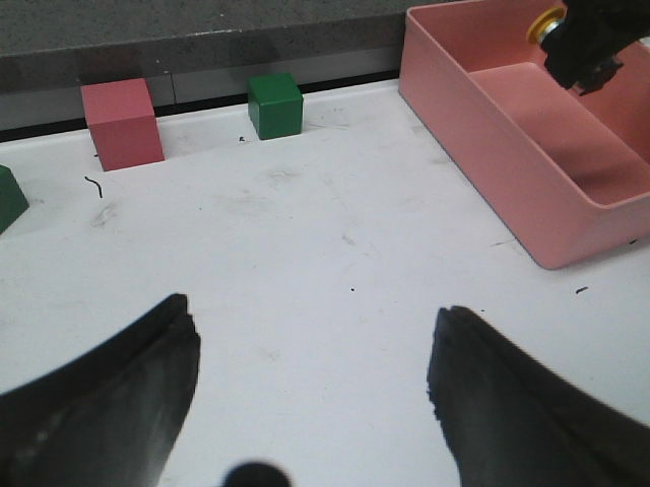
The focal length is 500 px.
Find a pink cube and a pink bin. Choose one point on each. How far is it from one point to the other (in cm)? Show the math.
Pink cube: pixel (120, 119), depth: about 45.8 cm
Pink bin: pixel (565, 139), depth: about 59.1 cm
Difference in the image plane: about 47.0 cm
Depth difference = 59.1 - 45.8 = 13.3 cm
Total distance = sqrt(difference in the image plane^2 + depth difference^2) = sqrt(47.0^2 + 13.3^2) = 48.8 cm
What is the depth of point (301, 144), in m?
0.548
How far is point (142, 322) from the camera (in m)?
0.096
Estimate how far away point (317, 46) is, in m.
0.557
